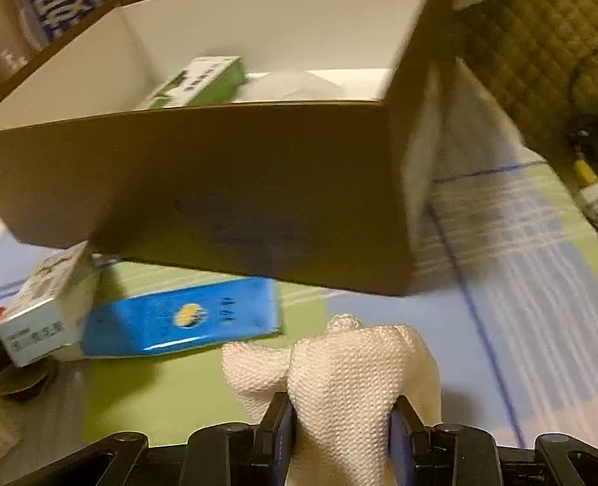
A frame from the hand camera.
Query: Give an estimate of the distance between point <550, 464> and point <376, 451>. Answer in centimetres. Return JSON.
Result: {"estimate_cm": 6.0}
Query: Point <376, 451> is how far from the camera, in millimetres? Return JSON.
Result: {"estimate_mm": 122}
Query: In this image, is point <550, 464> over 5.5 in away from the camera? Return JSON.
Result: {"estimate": false}
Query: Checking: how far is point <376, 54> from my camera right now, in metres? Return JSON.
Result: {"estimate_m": 0.410}
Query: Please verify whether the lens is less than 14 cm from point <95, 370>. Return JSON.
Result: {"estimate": false}
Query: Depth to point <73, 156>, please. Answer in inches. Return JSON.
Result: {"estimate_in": 10.0}
